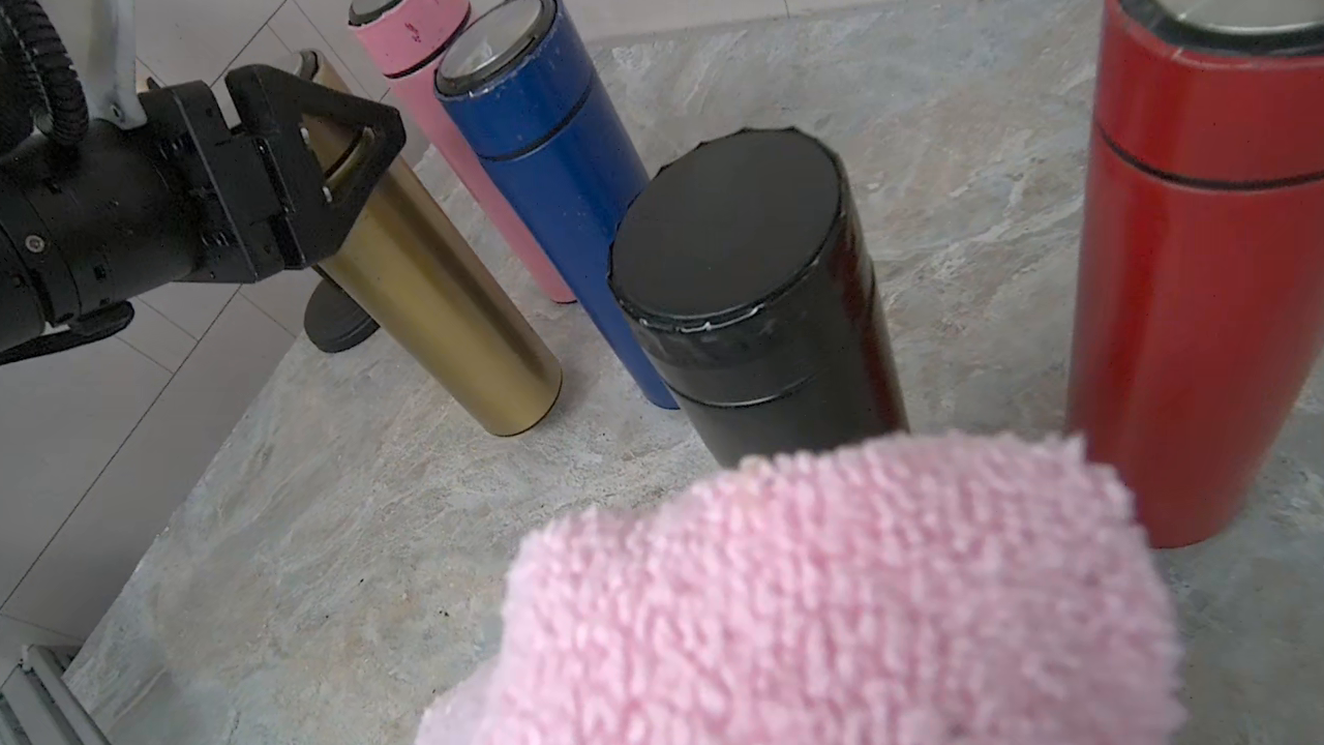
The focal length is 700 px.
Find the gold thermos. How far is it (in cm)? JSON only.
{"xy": [440, 295], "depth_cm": 37.7}
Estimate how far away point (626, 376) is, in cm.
48.3
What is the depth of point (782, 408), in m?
0.185
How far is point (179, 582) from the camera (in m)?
0.602
